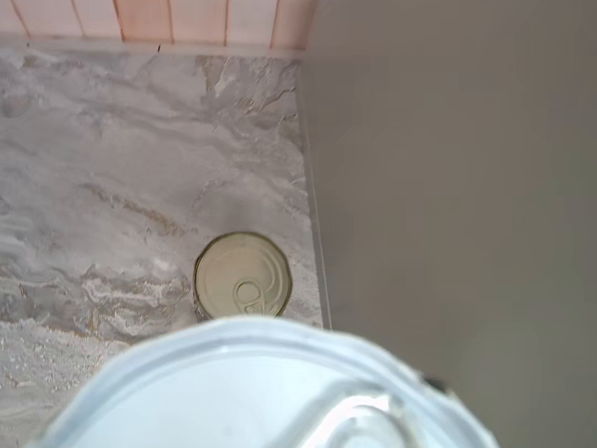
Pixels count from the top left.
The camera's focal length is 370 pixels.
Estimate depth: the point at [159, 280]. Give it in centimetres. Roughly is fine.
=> about 36 centimetres
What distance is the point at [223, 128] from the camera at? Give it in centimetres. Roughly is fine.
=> about 45 centimetres
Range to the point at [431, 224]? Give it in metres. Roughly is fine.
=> about 0.21 metres
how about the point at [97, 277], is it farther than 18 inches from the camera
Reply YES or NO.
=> NO
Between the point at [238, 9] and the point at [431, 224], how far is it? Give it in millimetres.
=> about 409 millimetres
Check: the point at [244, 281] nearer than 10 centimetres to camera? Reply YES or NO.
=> NO
